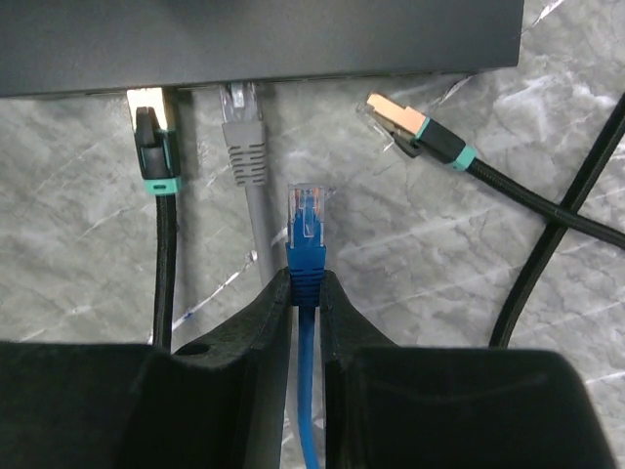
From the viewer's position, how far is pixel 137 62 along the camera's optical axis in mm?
110

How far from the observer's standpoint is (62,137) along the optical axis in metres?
0.14

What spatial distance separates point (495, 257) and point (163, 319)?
0.14 metres

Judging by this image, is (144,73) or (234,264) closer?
(144,73)

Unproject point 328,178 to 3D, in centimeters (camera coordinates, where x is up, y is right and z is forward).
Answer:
(2.1, 0.3, 14.8)

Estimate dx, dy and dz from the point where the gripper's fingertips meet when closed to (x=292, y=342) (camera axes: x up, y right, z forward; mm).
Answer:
(-29, -7, 18)

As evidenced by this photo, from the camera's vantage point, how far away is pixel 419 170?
0.487 ft

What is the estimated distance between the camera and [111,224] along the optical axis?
149 millimetres

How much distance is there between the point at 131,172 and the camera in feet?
0.47

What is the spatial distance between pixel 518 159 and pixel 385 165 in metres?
0.05

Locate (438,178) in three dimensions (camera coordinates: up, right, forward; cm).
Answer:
(2.1, 4.6, 15.0)

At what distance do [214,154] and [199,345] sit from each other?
8.4cm

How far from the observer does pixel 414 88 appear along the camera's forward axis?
0.456ft

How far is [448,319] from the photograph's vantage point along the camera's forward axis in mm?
170

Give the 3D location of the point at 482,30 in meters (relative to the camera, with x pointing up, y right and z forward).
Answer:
(0.059, 0.048, 0.111)

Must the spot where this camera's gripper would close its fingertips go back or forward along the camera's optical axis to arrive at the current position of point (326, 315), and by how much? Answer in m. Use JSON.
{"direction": "back", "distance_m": 0.050}

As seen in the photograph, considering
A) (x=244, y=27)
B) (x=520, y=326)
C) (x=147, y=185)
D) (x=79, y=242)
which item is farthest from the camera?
(x=520, y=326)

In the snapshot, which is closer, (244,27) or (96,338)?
(244,27)

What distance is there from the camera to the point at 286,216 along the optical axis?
15.1cm

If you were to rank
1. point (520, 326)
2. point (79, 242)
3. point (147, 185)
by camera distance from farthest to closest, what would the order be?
point (520, 326)
point (79, 242)
point (147, 185)

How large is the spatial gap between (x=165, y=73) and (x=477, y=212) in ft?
0.40

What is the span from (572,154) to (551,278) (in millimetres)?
53

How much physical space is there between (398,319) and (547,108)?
10.2 cm

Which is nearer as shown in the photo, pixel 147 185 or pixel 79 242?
pixel 147 185

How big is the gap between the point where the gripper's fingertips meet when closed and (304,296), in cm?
1.4

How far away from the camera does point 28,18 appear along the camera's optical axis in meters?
0.10

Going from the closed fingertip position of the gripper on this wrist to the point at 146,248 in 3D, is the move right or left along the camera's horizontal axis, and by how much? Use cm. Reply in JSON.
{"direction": "left", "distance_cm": 6.3}
